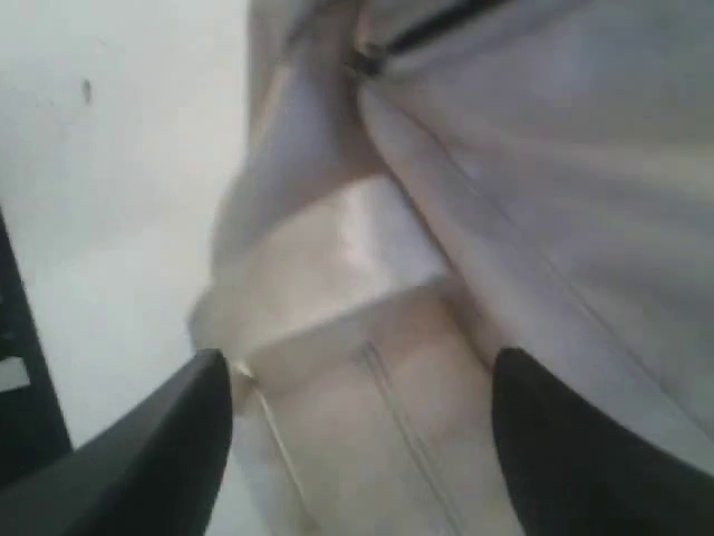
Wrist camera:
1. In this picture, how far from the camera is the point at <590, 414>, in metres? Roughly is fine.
0.09
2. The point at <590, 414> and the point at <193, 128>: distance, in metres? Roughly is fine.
0.26
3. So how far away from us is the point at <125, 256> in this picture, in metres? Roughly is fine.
0.29
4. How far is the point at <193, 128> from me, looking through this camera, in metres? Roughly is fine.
0.30
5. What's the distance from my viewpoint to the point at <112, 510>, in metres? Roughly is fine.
0.06
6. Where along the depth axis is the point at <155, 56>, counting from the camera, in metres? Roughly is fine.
0.31
